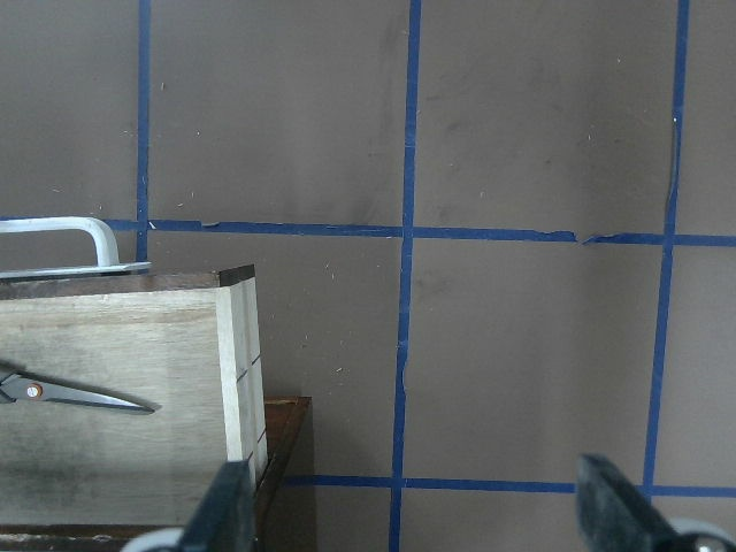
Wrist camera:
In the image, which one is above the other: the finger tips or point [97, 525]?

the finger tips

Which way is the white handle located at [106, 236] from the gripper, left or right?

left

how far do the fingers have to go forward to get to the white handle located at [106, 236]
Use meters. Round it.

0.29

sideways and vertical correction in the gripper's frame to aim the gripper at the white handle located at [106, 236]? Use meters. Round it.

0.23 left, 0.06 up

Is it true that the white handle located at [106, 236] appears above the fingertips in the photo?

yes

